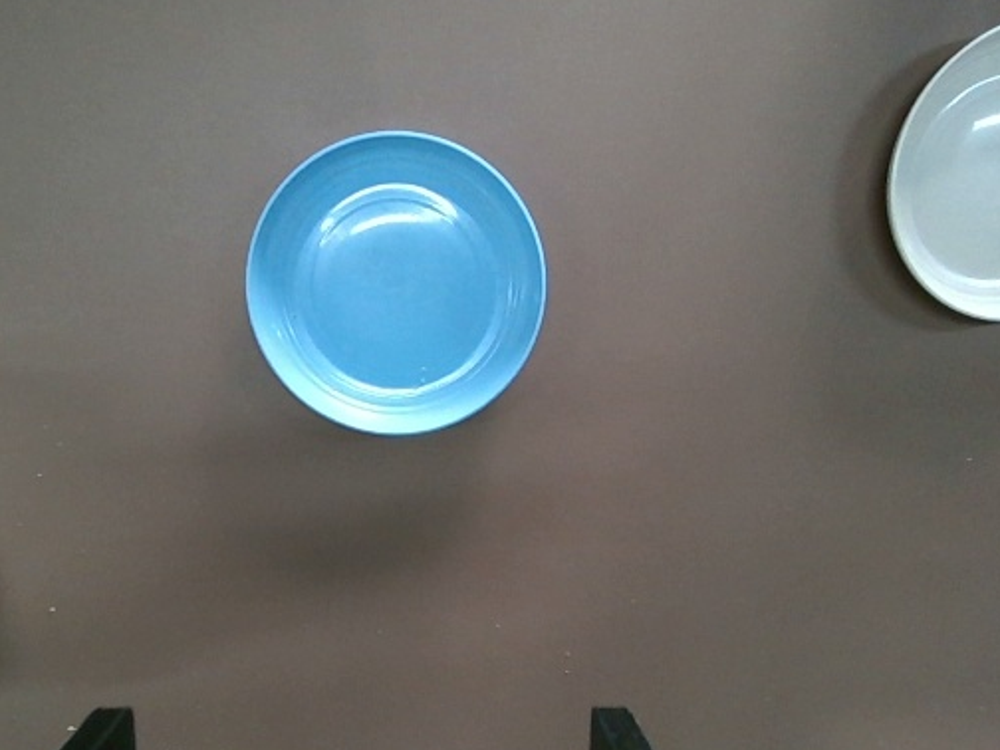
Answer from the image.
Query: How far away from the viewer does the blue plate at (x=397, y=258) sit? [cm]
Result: about 52.4 cm
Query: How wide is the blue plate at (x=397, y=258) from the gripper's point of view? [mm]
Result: about 197 mm
